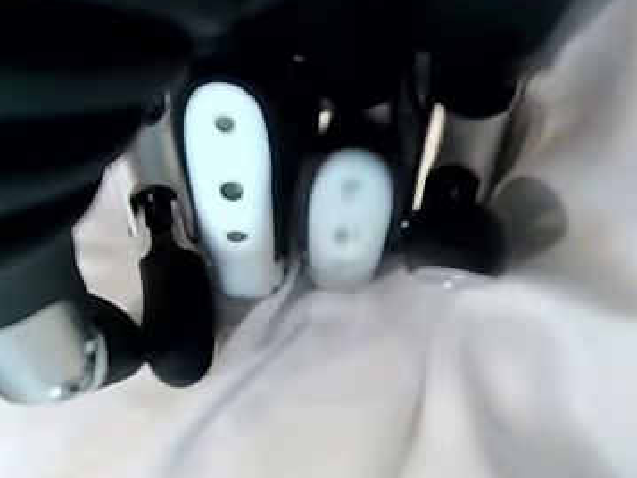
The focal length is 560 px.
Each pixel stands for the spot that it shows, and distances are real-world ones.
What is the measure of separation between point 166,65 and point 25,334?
4.6 centimetres

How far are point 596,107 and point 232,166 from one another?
0.278 ft

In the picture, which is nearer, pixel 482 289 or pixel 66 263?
pixel 66 263

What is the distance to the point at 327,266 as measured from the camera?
11.2 centimetres

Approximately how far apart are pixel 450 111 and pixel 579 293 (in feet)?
0.187

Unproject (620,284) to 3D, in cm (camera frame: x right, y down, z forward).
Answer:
(6.6, 1.0, 12.7)

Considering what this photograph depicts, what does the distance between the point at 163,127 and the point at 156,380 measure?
82 mm

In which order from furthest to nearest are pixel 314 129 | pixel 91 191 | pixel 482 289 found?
pixel 482 289, pixel 314 129, pixel 91 191

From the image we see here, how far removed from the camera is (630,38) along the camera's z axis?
0.130 metres

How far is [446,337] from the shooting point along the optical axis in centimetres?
14.2

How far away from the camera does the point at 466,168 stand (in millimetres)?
109

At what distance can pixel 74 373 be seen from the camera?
0.093 metres

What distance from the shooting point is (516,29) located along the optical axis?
0.095 meters

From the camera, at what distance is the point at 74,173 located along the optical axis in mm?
61

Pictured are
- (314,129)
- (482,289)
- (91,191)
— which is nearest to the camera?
(91,191)

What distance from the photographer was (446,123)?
104 millimetres

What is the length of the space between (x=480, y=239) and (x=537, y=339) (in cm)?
4.3

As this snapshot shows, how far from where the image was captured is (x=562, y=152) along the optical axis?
13.6cm

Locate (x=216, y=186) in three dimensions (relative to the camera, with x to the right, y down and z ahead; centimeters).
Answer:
(-1.8, -0.9, 9.8)

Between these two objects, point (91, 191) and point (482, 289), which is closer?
point (91, 191)

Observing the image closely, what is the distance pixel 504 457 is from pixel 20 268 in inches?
4.40

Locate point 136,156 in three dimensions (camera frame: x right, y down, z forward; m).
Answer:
(-0.036, -0.016, 0.114)

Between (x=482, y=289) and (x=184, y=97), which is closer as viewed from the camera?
(x=184, y=97)
